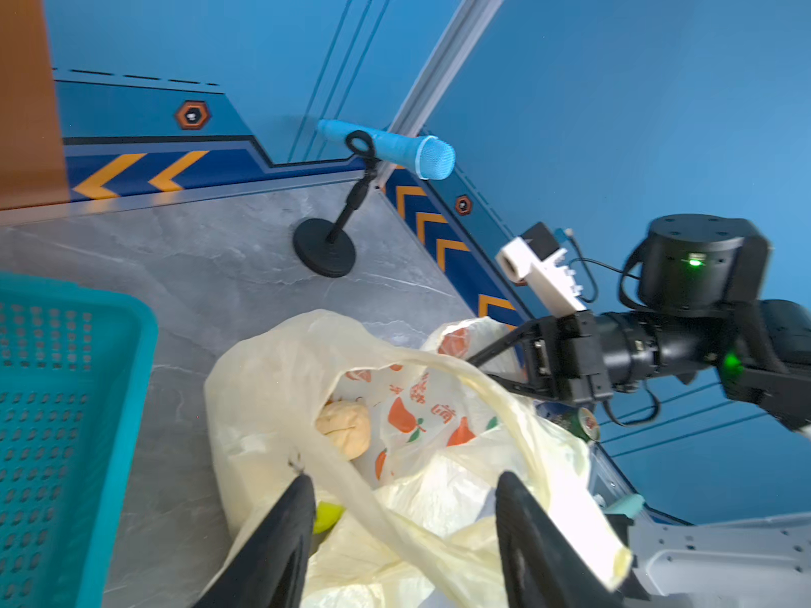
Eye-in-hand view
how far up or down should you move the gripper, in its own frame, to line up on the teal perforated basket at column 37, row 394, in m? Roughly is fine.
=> down 0.13
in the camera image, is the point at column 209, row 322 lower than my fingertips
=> no
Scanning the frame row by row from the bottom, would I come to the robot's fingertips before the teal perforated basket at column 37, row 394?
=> yes
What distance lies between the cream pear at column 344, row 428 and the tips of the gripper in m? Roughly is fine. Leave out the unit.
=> 0.31
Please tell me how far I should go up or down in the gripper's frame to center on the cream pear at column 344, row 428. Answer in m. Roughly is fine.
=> down 0.21
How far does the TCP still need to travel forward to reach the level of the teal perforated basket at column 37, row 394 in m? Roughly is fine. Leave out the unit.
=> 0.18
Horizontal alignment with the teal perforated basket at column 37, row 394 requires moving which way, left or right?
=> left
